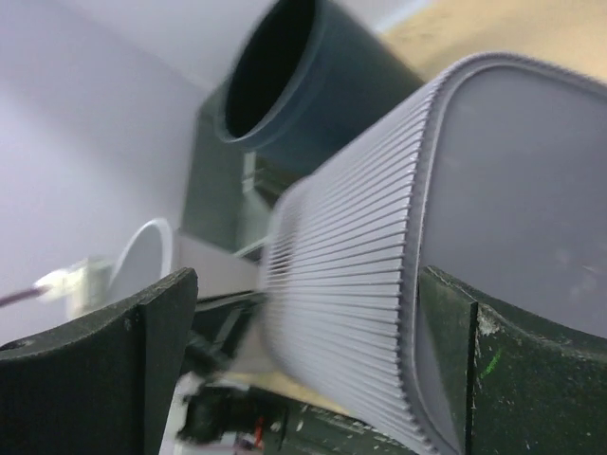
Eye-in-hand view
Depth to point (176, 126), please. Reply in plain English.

The distance from the camera to point (176, 126) is 96.2 centimetres.

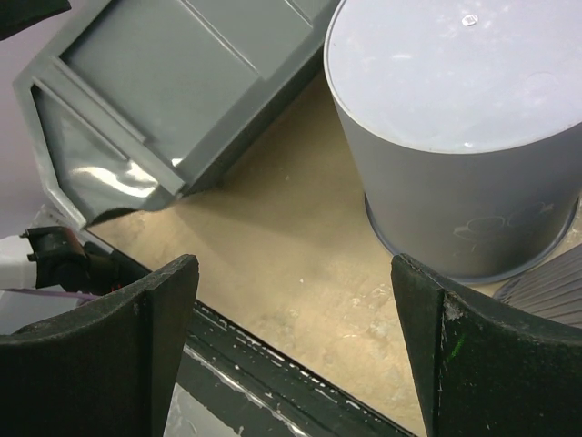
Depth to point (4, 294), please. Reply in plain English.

The distance from the camera to point (4, 294) is 73.9 centimetres.

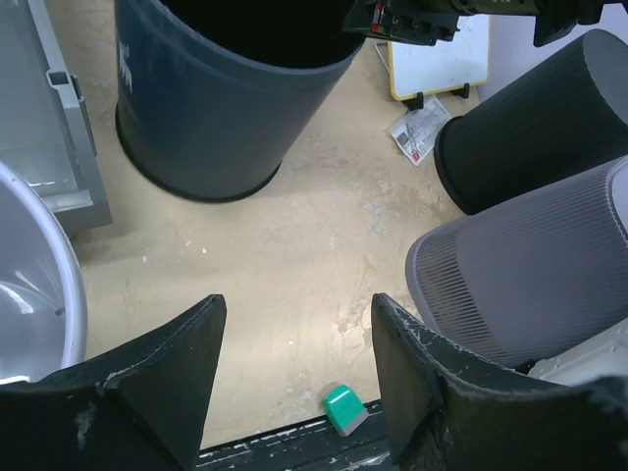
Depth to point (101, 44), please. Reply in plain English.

The distance from the camera to point (101, 44) is 52.4 centimetres.

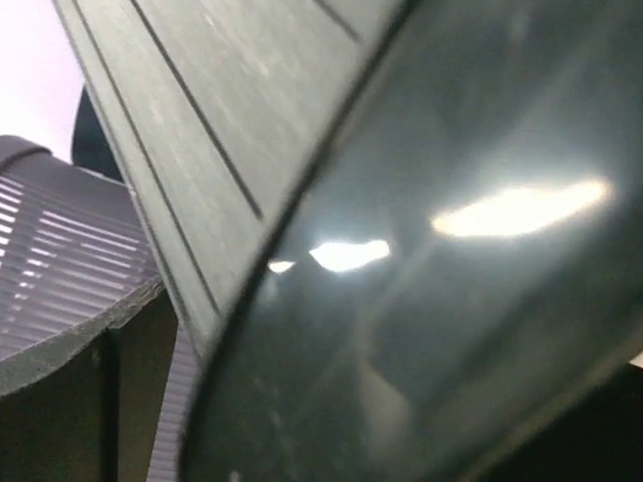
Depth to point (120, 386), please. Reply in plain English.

The distance from the camera to point (120, 386) is 10.4 centimetres.

